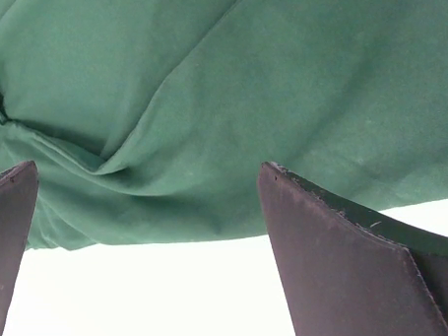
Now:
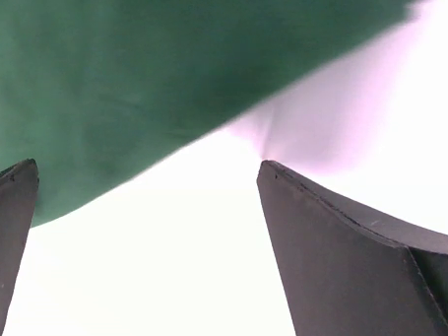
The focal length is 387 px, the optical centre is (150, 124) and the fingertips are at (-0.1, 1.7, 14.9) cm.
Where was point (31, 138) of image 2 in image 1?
[224, 167]
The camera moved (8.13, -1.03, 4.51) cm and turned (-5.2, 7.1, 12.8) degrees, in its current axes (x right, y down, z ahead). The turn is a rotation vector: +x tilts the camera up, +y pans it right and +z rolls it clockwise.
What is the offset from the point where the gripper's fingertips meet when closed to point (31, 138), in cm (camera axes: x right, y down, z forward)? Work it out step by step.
Match in image 1: (224, 167)
Lens distortion: small
Without the rotation = (224, 167) rotated by (5.2, -7.1, -12.8) degrees = (179, 120)
Disparity in x = 179 - 31 = 148 px
Pixels from centre = 179 - 150 = 29 px
Depth = (focal length × move right - pixels from centre × move ahead) / disparity = (387 × 8.13 - 29 × 4.51) / 148 = (3146.31 - 130.79) / 148 = 3015.52 / 148 = 20.4 cm
Right of the camera = (x - centre x) × depth / focal length = (31 - 150) × 20.4 / 387 = -6.3 cm
Down from the camera = (y - centre y) × depth / focal length = (138 - 124) × 20.4 / 387 = 0.7 cm
From the fingertips = (right, down, depth) - fingertips = (-6.3, 0.7, 20.4) - (-0.1, 1.7, 14.9) = (-6.2, -1.0, 5.5) cm
Between the fingers? no
